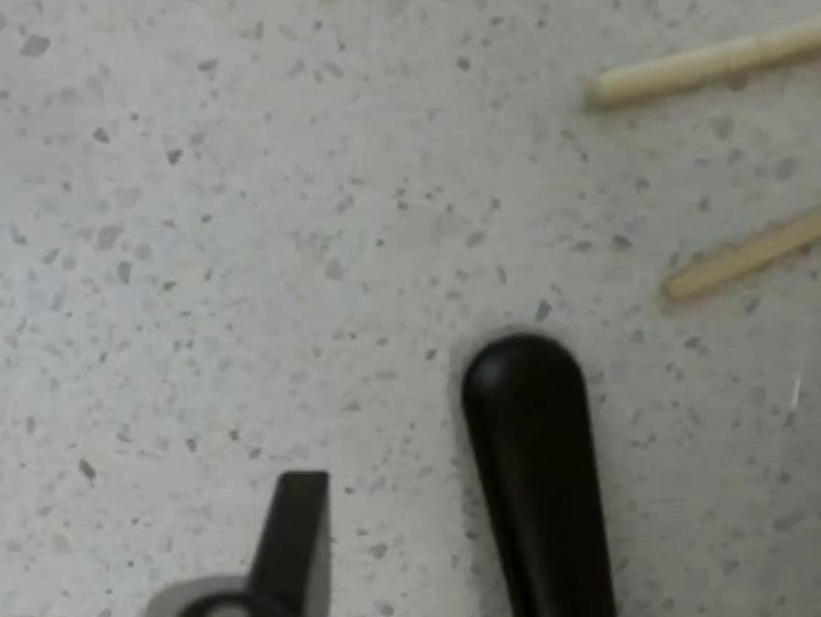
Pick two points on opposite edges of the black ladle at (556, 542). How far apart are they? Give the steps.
Real size ≈ 2.2 cm
Opposite edges: (498, 553), (605, 533)
Size in pixels = sqrt((605 - 498)^2 + (553 - 533)^2) = 109 px
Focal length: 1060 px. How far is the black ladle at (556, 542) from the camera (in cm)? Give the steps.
Distance from the camera = focal length * real size / size in pixels = 1060 * 2.2 / 109 = 21.4 cm
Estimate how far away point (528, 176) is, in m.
0.198
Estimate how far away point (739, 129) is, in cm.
19.4
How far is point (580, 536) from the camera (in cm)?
21.6
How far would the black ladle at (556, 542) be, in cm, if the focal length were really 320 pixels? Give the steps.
Distance from the camera = focal length * real size / size in pixels = 320 * 2.2 / 109 = 6.5 cm
